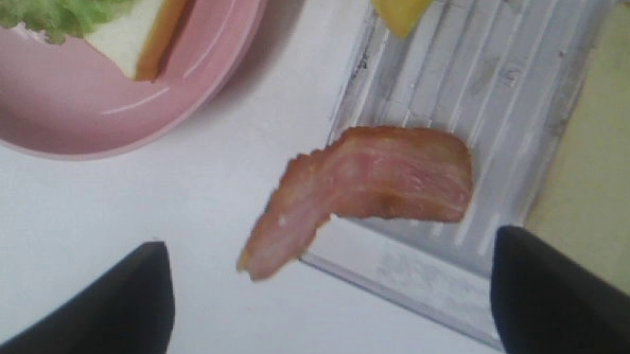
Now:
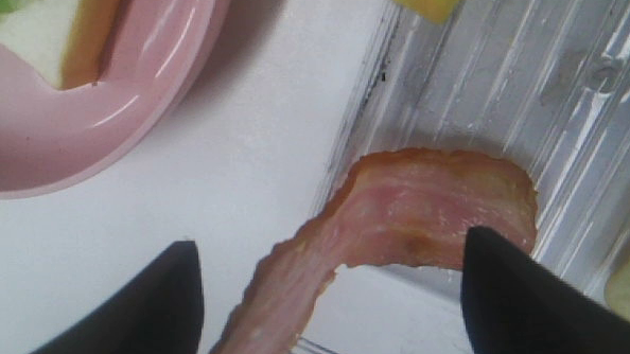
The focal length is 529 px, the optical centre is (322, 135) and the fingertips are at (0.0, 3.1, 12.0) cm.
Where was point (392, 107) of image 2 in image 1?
[371, 98]
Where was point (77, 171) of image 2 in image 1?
[133, 141]
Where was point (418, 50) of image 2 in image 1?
[388, 58]
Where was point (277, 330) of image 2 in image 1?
[293, 231]
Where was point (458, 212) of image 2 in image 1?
[418, 174]
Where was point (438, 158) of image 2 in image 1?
[402, 134]
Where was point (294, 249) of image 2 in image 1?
[308, 167]
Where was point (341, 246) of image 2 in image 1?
[335, 194]
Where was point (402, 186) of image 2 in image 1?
[378, 154]
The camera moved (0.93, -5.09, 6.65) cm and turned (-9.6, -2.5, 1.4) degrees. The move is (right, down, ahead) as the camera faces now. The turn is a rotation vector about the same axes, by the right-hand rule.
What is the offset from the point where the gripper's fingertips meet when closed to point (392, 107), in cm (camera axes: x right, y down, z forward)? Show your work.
In image 1: (371, 98)
Lens distortion: small
Without the rotation = (371, 98) rotated by (9.6, 2.5, -1.4) degrees = (394, 5)
Disparity in y = 5 − 107 = -102 px
Pixels from centre = 5 − 135 = -130 px
Depth = (focal length × move down − pixels from centre × move ahead) ÷ disparity = (529 × (-5.09) − (-130) × 6.65) ÷ (-102) = (-2692.61 − (-864.5)) ÷ (-102) = -1828.11 ÷ (-102) = 17.9 cm
Right of the camera = (x − centre x) × depth ÷ focal length = (392 − 322) × 17.9 ÷ 529 = 2.4 cm
Down from the camera = (y − centre y) × depth ÷ focal length = (107 − 135) × 17.9 ÷ 529 = -0.9 cm
Offset = (right, down, depth) − fingertips = (2.4, -0.9, 17.9) − (0.0, 3.1, 12.0) = (2.4, -4.0, 5.9) cm
Between the fingers? no
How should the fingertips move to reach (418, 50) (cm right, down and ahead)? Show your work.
In image 1: (388, 58)
Lens distortion: small
Without the rotation = (388, 58) rotated by (9.6, 2.5, -1.4) degrees = (412, -39)
Disparity in y = -39 − 50 = -89 px
Pixels from centre = -39 − 135 = -174 px
Depth = (focal length × move down − pixels from centre × move ahead) ÷ disparity = (529 × (-5.09) − (-174) × 6.65) ÷ (-89) = (-2692.61 − (-1157.1)) ÷ (-89) = -1535.51 ÷ (-89) = 17.3 cm
Right of the camera = (x − centre x) × depth ÷ focal length = (418 − 322) × 17.3 ÷ 529 = 3.1 cm
Down from the camera = (y − centre y) × depth ÷ focal length = (50 − 135) × 17.3 ÷ 529 = -2.8 cm
Offset = (right, down, depth) − fingertips = (3.1, -2.8, 17.3) − (0.0, 3.1, 12.0) = (3.1, -5.9, 5.3) cm
Between the fingers? no
